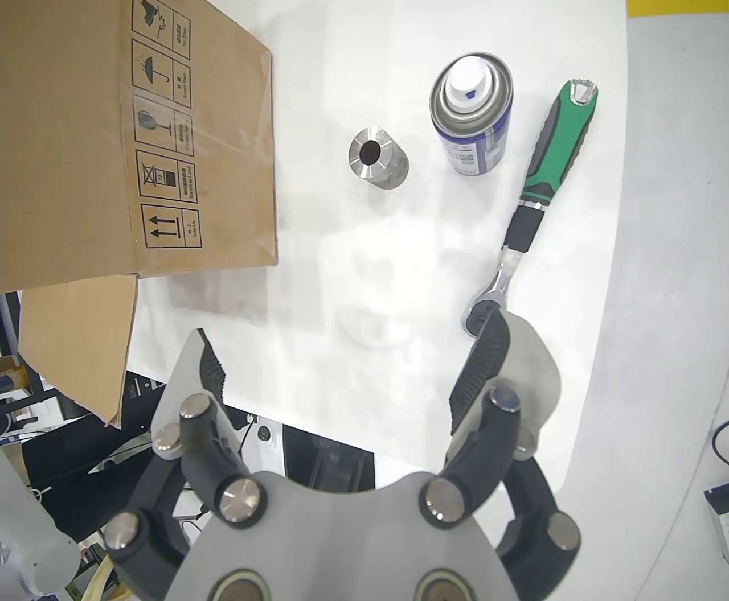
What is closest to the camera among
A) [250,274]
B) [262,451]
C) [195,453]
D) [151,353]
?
[195,453]

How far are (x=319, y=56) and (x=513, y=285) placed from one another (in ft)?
0.976

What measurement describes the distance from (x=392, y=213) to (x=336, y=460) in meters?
0.744

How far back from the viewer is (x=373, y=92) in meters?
0.249

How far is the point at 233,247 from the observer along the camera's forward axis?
281 millimetres

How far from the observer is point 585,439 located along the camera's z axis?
71.1 centimetres

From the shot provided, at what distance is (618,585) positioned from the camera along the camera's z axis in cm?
69.7

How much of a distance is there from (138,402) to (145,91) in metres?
1.093

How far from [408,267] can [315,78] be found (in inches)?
8.72

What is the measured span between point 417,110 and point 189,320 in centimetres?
44.6

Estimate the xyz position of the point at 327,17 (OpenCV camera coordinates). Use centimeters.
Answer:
(-2.2, -29.2, 25.0)

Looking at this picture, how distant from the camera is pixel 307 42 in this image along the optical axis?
26.5cm

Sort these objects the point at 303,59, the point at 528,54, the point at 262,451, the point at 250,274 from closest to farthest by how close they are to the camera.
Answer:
the point at 528,54 → the point at 303,59 → the point at 250,274 → the point at 262,451

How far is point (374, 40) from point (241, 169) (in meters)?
0.179

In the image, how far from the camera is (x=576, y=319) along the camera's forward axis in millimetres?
217

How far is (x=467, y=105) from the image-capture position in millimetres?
132

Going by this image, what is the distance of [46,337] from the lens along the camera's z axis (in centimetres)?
27.5

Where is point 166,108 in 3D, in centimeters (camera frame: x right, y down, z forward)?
(-14.3, -15.6, 20.3)

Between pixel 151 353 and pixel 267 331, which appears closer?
pixel 267 331

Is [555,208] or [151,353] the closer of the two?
[555,208]

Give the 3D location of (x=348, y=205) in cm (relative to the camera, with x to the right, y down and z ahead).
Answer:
(-0.2, -10.6, 28.8)

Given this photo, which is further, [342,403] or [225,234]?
[342,403]

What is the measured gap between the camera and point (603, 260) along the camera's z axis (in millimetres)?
199
